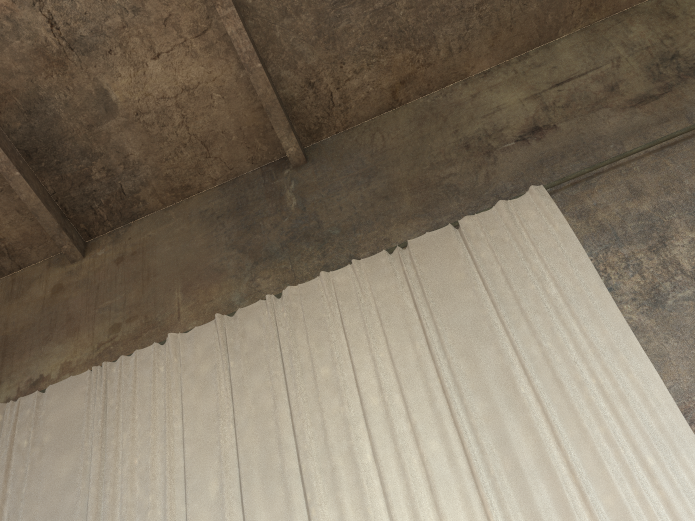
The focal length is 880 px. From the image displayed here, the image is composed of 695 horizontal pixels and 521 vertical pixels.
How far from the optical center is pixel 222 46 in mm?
10830

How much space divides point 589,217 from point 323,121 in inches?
161

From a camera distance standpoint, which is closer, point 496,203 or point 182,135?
point 496,203

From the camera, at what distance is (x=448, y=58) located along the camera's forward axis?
11.4 m

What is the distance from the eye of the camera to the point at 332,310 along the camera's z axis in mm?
8859

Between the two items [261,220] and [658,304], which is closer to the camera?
[658,304]

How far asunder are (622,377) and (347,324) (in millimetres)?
2757

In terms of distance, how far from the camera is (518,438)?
6.87 meters

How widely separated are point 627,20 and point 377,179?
364 cm

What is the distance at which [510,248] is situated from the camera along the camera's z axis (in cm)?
862

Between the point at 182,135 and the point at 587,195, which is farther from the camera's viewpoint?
the point at 182,135

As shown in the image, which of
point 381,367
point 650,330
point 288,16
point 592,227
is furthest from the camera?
point 288,16

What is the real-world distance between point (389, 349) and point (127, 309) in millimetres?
3819

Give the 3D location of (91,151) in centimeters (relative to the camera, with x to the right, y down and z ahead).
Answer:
(-318, -133, 1131)

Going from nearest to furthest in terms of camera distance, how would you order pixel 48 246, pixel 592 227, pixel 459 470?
pixel 459 470, pixel 592 227, pixel 48 246

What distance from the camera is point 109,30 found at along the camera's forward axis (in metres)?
10.5

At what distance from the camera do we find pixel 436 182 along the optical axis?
10.1 meters

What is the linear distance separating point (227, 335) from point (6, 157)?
378 centimetres

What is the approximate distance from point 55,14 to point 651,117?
21.6ft

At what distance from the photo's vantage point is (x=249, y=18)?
10699mm

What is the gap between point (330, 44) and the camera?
11030 millimetres

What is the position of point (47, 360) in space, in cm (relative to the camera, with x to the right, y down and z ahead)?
(-353, 117, 1031)

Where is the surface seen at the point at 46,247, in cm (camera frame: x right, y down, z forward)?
(-403, -16, 1197)
